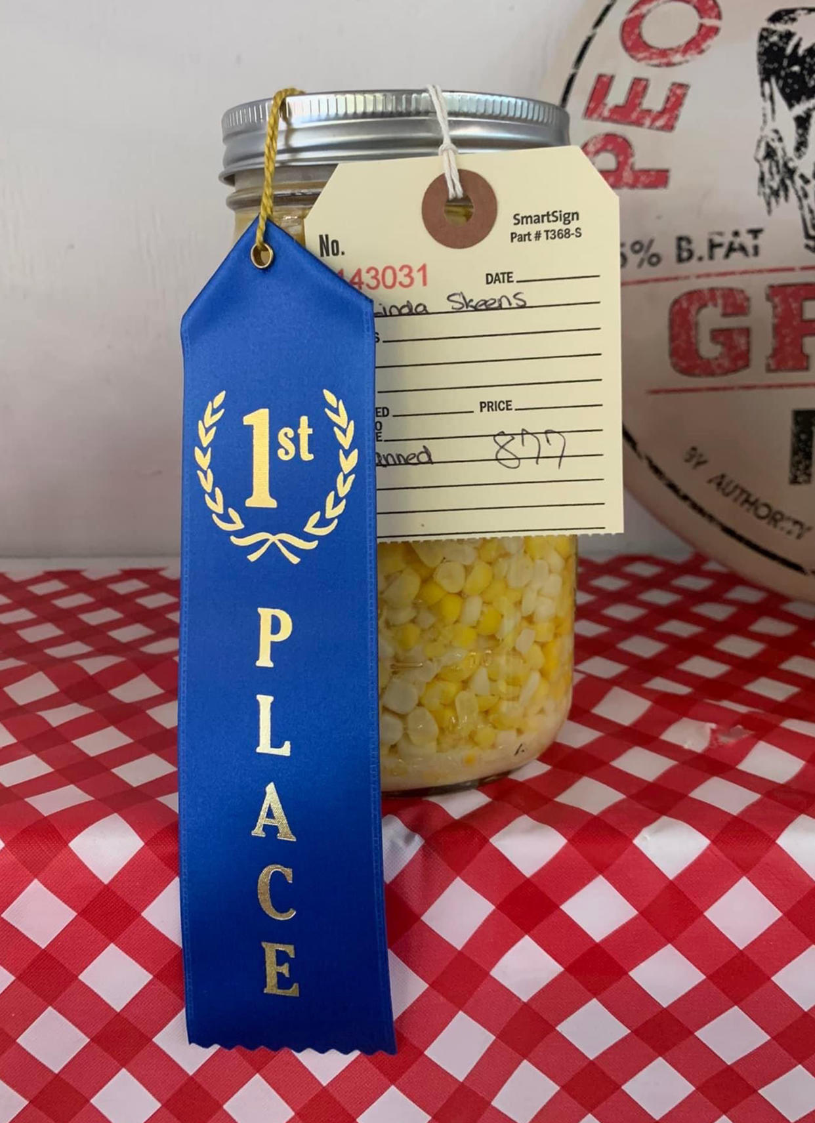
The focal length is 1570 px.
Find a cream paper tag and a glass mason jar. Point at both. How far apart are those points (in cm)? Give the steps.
Cream paper tag: pixel (488, 339), depth ≈ 38.9 cm
Glass mason jar: pixel (435, 590), depth ≈ 41.4 cm
Offset across the image ≈ 6.4 cm
Depth offset = 41.4 - 38.9 = 2.5 cm
Total distance = √(offset across the image² + depth offset²) = √(6.4² + 2.5²) = 6.9 cm
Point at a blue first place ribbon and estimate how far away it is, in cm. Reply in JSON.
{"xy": [280, 662], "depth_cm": 38.6}
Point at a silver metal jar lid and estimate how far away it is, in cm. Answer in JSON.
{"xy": [386, 127], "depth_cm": 38.6}
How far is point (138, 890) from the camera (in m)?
0.411
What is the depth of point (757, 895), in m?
0.404
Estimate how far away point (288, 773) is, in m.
0.385
